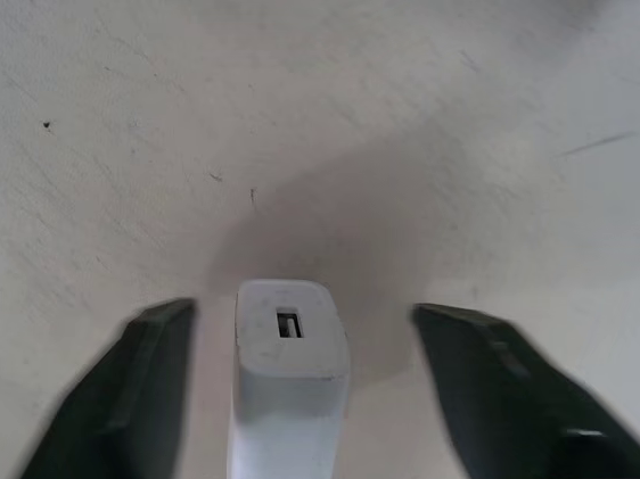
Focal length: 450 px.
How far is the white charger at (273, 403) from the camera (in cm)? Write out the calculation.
True size ~ 2.2 cm
Edges: (233, 401), (345, 407)
Apparent size = sqrt((345 - 233)**2 + (407 - 401)**2) = 112 px
Depth = focal length * true size / apparent size = 450 * 2.2 / 112 = 8.8 cm
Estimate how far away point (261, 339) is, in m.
0.09
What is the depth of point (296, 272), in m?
0.12
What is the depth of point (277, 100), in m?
0.10
